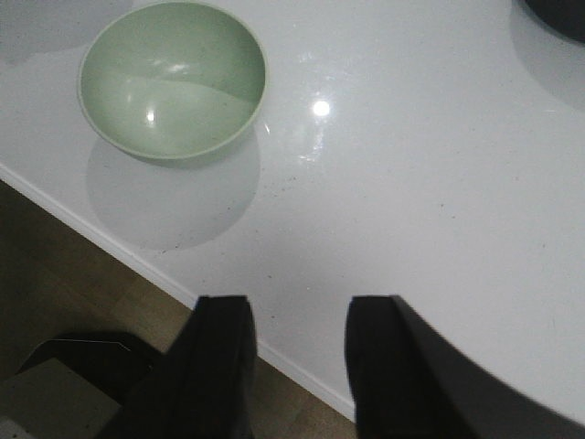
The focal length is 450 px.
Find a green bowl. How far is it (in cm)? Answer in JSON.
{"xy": [171, 86], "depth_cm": 37.1}
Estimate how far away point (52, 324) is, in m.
1.012
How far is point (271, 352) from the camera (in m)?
0.317
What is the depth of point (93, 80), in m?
0.324
